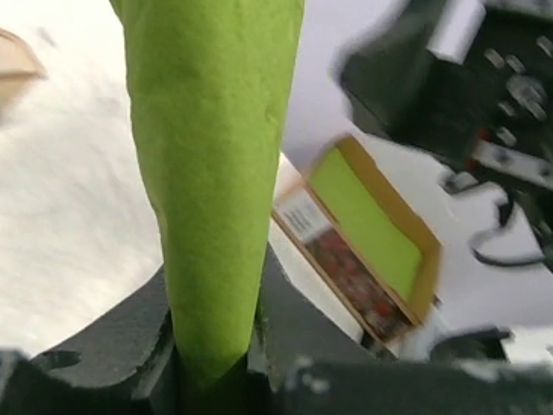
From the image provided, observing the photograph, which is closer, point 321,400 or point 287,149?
point 321,400

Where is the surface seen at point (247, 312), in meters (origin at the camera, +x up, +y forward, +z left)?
(-0.015, 0.084, 0.004)

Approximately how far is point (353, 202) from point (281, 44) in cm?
71.1

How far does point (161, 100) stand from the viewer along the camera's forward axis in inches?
2.89

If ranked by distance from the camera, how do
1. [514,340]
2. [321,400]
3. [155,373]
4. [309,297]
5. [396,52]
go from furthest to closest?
[309,297]
[514,340]
[396,52]
[155,373]
[321,400]

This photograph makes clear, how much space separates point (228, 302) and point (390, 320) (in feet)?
2.020

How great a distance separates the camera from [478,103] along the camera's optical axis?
283 millimetres

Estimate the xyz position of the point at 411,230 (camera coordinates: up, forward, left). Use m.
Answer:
(-0.032, 0.849, -0.189)

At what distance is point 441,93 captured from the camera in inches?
11.52

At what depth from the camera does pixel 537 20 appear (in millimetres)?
285

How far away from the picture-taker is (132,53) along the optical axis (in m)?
0.074

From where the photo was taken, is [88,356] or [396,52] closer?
[88,356]

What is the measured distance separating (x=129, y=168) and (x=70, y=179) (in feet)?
0.232

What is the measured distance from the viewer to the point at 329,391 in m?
0.033

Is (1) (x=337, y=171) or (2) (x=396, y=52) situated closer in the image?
(2) (x=396, y=52)

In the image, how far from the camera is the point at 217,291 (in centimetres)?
8.0

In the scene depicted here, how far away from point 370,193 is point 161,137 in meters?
0.784

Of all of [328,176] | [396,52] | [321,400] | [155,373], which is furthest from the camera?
[328,176]

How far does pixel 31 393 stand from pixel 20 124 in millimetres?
482

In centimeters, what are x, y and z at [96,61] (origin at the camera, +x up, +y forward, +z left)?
(14.8, 59.0, 18.3)

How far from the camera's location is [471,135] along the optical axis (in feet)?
0.922

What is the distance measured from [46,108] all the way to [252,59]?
46.9 centimetres

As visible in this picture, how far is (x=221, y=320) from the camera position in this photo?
8.2 cm
